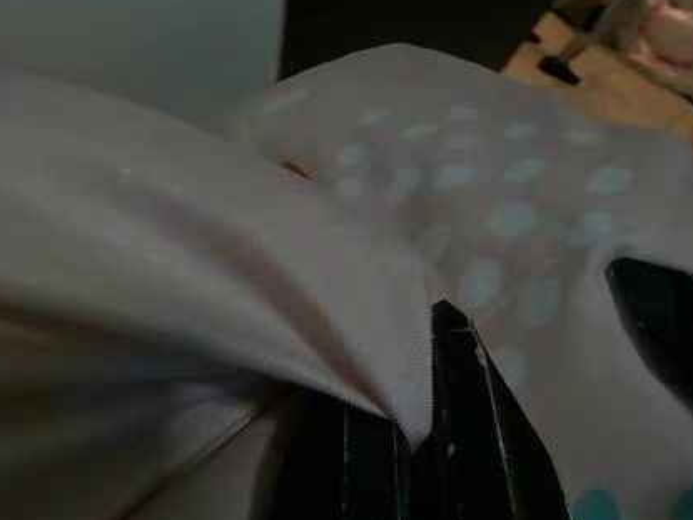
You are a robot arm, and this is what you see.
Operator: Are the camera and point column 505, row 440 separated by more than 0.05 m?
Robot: Yes.
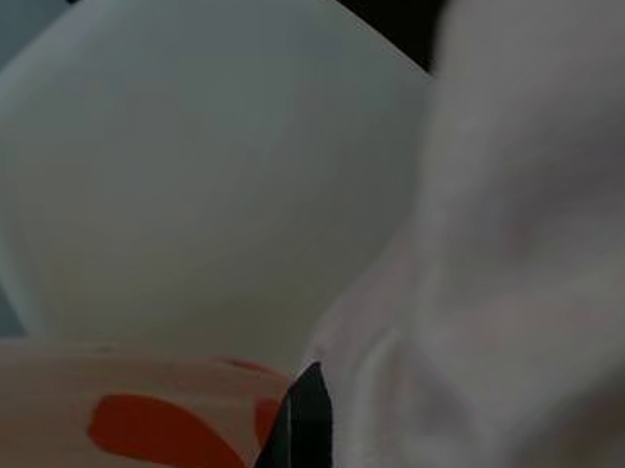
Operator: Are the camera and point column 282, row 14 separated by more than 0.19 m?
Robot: Yes.
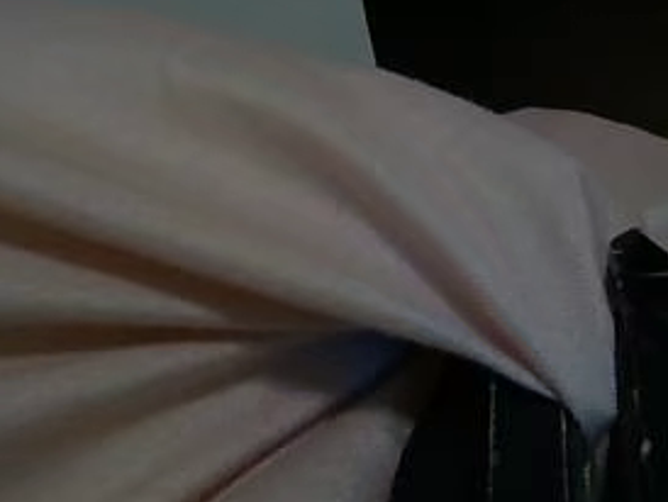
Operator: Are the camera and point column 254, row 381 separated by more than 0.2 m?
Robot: No.
